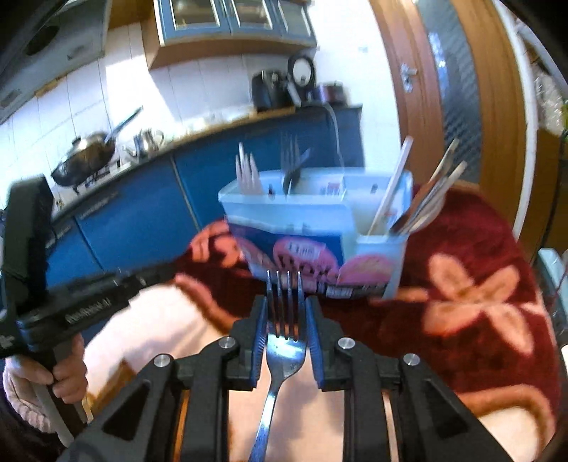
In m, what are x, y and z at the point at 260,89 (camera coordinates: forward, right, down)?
(0.989, -0.135, -0.887)

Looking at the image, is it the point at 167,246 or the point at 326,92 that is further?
the point at 326,92

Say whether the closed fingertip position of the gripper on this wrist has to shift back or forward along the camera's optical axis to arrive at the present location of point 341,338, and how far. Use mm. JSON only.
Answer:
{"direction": "back", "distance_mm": 48}

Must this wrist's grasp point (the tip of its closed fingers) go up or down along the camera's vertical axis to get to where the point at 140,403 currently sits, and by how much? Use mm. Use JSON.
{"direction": "down", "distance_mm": 16}

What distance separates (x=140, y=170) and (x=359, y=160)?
1.324m

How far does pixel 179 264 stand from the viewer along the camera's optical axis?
34.8 cm

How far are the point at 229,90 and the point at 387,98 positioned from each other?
1.009 m

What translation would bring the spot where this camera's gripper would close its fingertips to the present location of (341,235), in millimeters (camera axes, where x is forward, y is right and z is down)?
(30, 41, -45)

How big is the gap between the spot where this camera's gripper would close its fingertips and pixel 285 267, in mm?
90

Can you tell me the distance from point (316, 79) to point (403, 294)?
1672 mm

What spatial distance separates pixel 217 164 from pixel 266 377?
73.1 centimetres

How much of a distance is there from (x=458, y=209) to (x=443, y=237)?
0.355 ft

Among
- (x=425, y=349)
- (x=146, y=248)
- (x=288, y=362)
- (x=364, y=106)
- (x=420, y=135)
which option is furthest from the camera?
(x=364, y=106)

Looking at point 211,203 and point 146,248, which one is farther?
point 211,203

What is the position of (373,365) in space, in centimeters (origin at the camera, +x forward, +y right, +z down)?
(6.5, 3.2, 4.3)

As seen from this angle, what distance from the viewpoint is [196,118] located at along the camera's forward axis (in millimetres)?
1027

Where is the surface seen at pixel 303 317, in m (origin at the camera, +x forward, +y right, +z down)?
(0.118, 0.010, 0.040)

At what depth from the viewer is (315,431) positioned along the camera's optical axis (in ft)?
0.373

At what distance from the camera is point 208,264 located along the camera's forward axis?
1.062ft

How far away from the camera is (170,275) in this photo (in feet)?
0.574

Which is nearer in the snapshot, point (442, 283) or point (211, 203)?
point (442, 283)

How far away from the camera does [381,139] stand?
4.077 feet

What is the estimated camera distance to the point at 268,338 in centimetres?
11.9

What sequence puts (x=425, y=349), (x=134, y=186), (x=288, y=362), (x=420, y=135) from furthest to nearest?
(x=420, y=135) > (x=134, y=186) > (x=425, y=349) > (x=288, y=362)

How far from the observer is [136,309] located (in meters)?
0.268

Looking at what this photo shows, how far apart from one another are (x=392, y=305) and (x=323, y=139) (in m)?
1.087

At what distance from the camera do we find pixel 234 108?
3.800 feet
